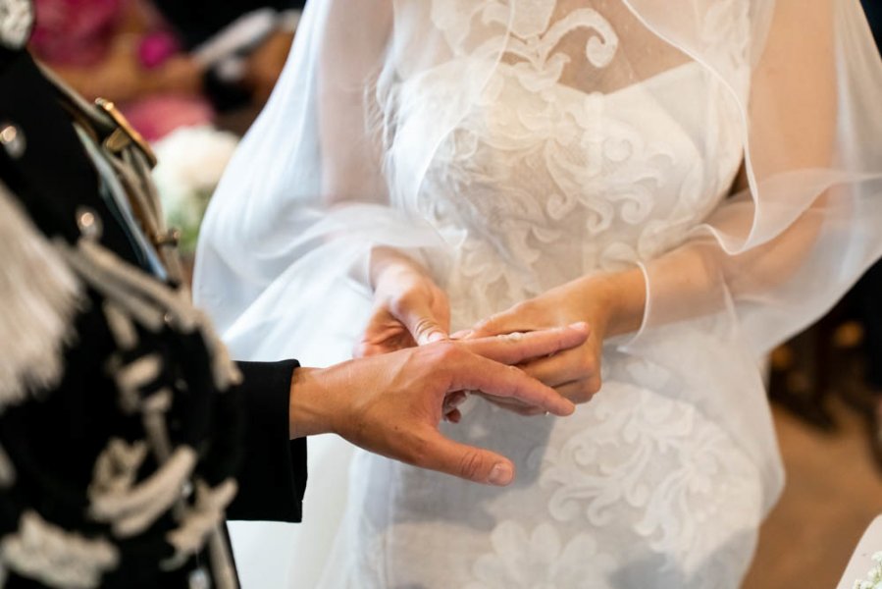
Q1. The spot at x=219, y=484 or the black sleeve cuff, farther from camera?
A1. The black sleeve cuff

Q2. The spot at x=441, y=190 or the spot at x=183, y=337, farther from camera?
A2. The spot at x=441, y=190

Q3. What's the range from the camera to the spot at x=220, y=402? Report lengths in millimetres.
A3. Approximately 997 millimeters

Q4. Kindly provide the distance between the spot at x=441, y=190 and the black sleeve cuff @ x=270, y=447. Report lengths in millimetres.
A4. Approximately 353 millimeters

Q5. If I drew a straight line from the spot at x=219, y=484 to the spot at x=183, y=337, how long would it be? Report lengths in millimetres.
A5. Approximately 103 millimeters

